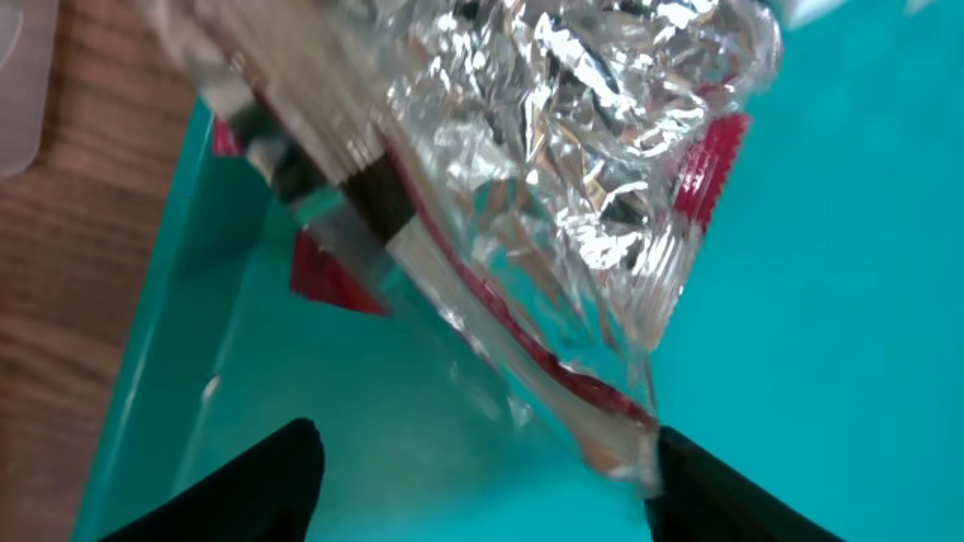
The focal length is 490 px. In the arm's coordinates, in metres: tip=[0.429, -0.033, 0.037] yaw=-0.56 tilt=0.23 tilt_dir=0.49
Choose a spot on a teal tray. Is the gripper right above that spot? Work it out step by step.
Teal tray: at (808, 369)
Where the gripper would land: (462, 356)
Offset right in the picture ≈ 0.104 m
Offset up in the picture ≈ -0.007 m
Picture right, in the arm's axes = (cos(yaw), sin(yaw)) = (cos(-0.56), sin(-0.56)) = (0.847, -0.531)
Picture up, in the arm's axes = (-sin(yaw), cos(yaw)) = (0.531, 0.847)
Move = offset right × picture right + offset up × picture up = 0.104 × (0.847, -0.531) + (-0.007) × (0.531, 0.847) = (0.084, -0.061) m
Target = tip + move = (0.429, -0.033) + (0.084, -0.061) = (0.513, -0.094) m
Distance to move = √(0.084² + (-0.061)²) = 0.104 m
Lined up (within 0.02 m)? 0.104 ≥ 0.02, so no
